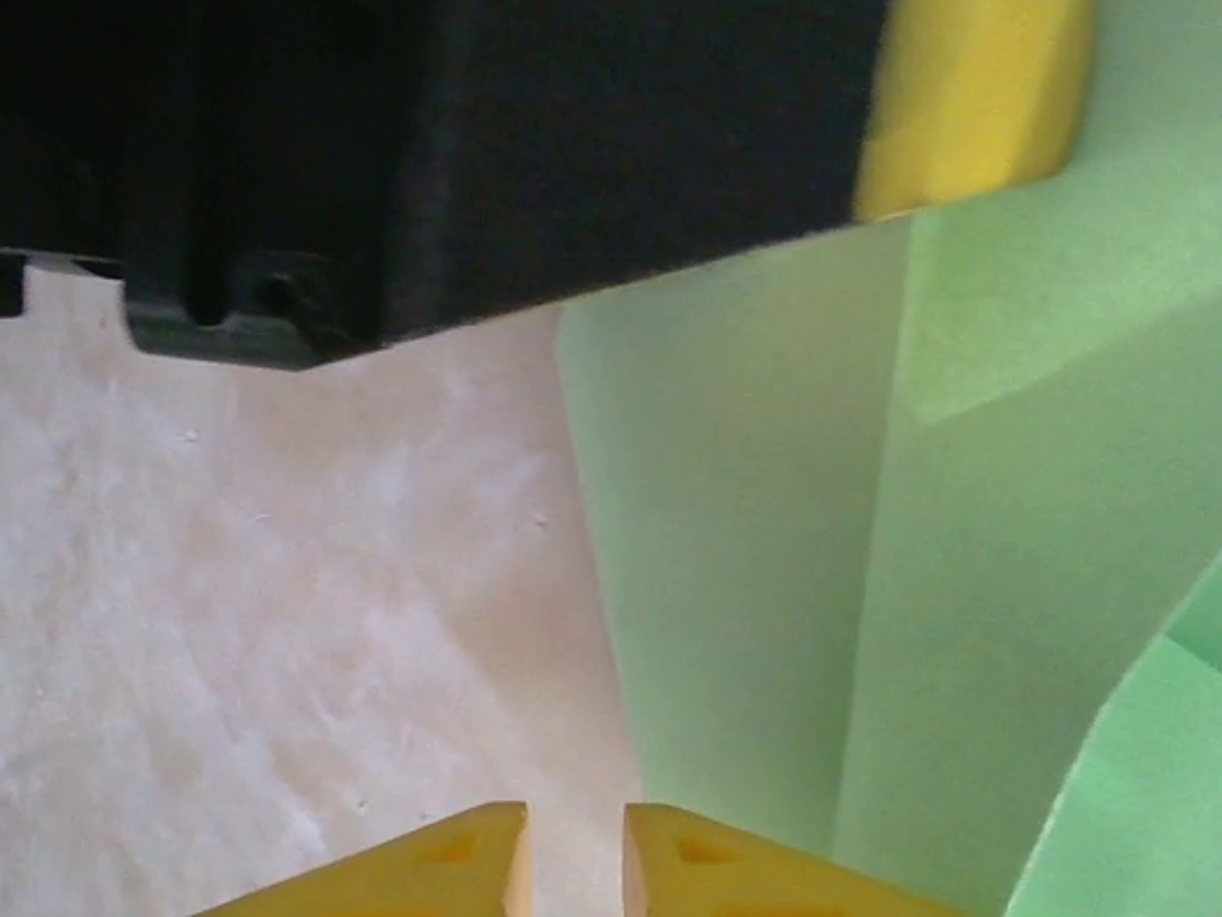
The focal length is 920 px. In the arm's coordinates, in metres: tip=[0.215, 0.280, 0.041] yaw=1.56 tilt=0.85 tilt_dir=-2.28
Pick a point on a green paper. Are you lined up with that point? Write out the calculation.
Green paper: pixel (1185, 813)
Where the gripper would land if lowered straight down: (741, 788)
Offset right in the picture ≈ 0.048 m
Offset up in the picture ≈ 0.005 m, ignoring height (the point only appears below the landing spot because of the viewpoint)
Picture right, in the arm's axes = (cos(yaw), sin(yaw)) = (cos(1.56), sin(1.56)) = (0.011, 1.000)
Picture up, in the arm's axes = (-sin(yaw), cos(yaw)) = (-1.000, 0.011)
Move = offset right × picture right + offset up × picture up = 0.048 × (0.011, 1.000) + 0.005 × (-1.000, 0.011) = (-0.004, 0.048) m
Target = tip + move = (0.215, 0.280) + (-0.004, 0.048) = (0.211, 0.328) m
Distance to move = √((-0.004)² + 0.048²) = 0.048 m
Lined up (within 0.02 m)? 0.048 ≥ 0.02, so no
